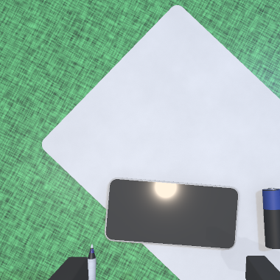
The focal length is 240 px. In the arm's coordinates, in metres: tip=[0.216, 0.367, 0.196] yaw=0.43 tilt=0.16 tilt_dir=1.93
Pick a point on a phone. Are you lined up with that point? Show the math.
Phone: at (172, 213)
Where the gripper would land: (165, 214)
Gap right in the picture ≈ 0.009 m
Gap up in the picture ≈ 0.000 m
Picture right, in the arm's axes = (cos(yaw), sin(yaw)) = (cos(0.43), sin(0.43)) = (0.909, 0.417)
Picture up, in the arm's axes = (-sin(yaw), cos(yaw)) = (-0.417, 0.909)
Move = gap right × picture right + gap up × picture up = 0.009 × (0.909, 0.417) + 0.000 × (-0.417, 0.909) = (0.008, 0.004) m
Target = tip + move = (0.216, 0.367) + (0.008, 0.004) = (0.224, 0.371) m
Length of the move = √(0.008² + 0.004²) = 0.009 m
Lined up (within 0.02 m)? 0.009 < 0.02, so yes
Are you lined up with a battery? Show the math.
Battery: at (273, 218)
Where the gripper would land: (165, 214)
Gap right in the picture ≈ 0.127 m
Gap up in the picture ≈ -0.003 m
Picture right, in the arm's axes = (cos(yaw), sin(yaw)) = (cos(0.43), sin(0.43)) = (0.909, 0.417)
Picture up, in the arm's axes = (-sin(yaw), cos(yaw)) = (-0.417, 0.909)
Move = gap right × picture right + gap up × picture up = 0.127 × (0.909, 0.417) + (-0.003) × (-0.417, 0.909) = (0.117, 0.050) m
Target = tip + move = (0.216, 0.367) + (0.117, 0.050) = (0.333, 0.417) m
Length of the move = √(0.117² + 0.050²) = 0.127 m
Lined up (within 0.02 m)? 0.127 ≥ 0.02, so no
